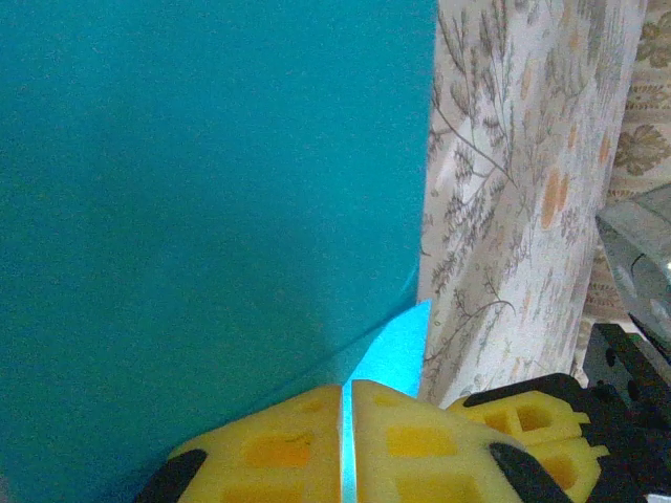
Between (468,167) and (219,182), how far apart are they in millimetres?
104

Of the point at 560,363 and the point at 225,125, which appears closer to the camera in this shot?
the point at 225,125

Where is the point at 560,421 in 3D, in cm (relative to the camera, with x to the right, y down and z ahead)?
(6.8, 5.2, 12.5)

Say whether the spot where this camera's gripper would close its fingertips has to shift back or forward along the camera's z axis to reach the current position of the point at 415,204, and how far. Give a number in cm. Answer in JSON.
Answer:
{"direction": "forward", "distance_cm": 2.2}

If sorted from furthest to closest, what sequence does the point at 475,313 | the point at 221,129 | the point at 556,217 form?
the point at 556,217
the point at 475,313
the point at 221,129

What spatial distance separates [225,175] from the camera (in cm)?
6.4

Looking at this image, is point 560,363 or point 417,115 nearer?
point 417,115

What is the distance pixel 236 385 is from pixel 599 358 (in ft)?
0.460

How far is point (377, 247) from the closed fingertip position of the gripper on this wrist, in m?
0.038

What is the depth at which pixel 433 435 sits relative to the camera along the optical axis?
70 millimetres

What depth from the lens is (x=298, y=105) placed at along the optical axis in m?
0.074

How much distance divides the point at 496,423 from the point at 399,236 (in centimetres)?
7.8

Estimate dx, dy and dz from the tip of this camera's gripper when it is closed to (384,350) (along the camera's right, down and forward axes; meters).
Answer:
(0.011, -0.007, 0.021)

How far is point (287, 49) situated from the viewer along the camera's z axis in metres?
0.070

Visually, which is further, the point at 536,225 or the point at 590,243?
the point at 590,243

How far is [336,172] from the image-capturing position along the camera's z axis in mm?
85

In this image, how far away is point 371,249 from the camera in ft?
0.332

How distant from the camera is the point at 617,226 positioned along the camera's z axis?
10.8 cm

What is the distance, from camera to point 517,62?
0.164 metres

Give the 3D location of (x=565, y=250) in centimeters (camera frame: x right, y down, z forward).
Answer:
(19.5, -0.1, 34.8)

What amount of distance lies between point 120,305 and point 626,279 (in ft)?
0.430

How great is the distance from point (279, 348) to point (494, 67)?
0.413 feet

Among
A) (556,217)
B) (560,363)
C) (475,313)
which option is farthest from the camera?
(560,363)

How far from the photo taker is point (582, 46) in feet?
0.830

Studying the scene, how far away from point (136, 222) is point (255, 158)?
0.022 meters

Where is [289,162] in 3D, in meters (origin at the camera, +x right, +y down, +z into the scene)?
(-0.009, -0.016, 0.074)

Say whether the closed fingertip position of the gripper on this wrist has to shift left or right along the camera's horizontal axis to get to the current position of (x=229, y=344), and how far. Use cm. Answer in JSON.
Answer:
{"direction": "left", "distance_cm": 2.1}
